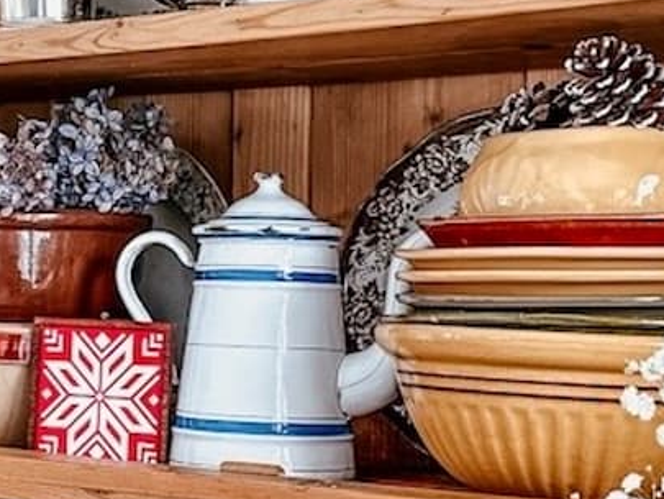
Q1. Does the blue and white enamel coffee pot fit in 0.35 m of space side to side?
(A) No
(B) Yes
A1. (B) Yes

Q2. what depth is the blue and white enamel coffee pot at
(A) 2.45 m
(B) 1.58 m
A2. (B) 1.58 m

